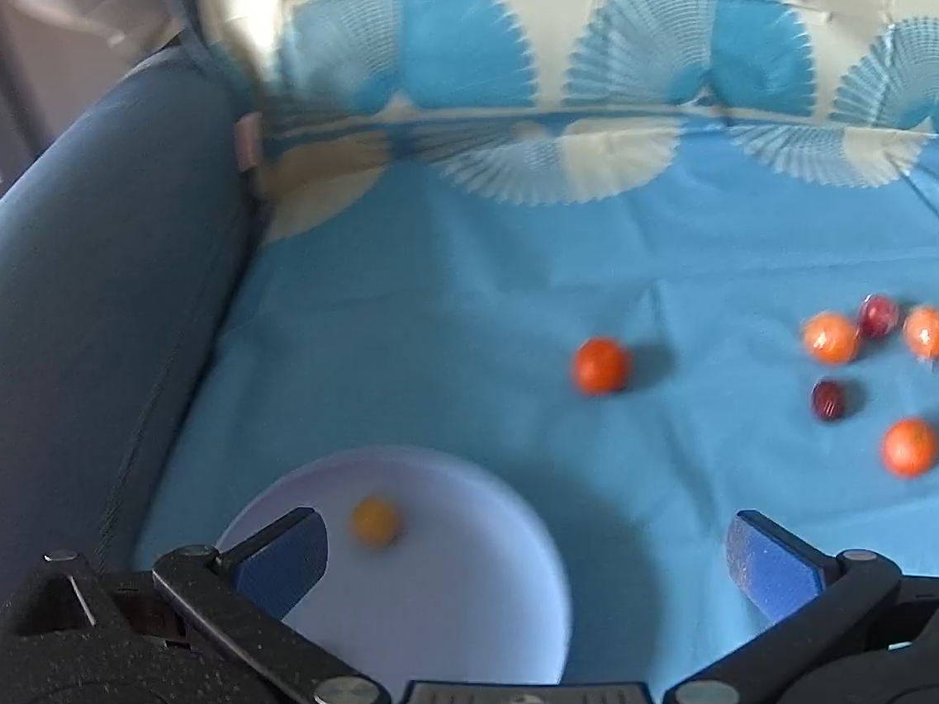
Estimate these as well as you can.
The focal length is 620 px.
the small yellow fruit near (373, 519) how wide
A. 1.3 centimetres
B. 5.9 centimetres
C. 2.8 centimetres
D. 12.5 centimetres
C. 2.8 centimetres
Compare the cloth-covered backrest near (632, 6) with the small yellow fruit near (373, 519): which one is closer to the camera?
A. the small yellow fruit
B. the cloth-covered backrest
A. the small yellow fruit
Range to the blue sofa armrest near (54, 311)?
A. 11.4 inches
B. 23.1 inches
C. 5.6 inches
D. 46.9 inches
A. 11.4 inches
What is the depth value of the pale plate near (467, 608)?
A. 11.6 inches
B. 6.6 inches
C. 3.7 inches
A. 11.6 inches
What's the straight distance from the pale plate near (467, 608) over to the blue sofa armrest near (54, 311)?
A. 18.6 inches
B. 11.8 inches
B. 11.8 inches
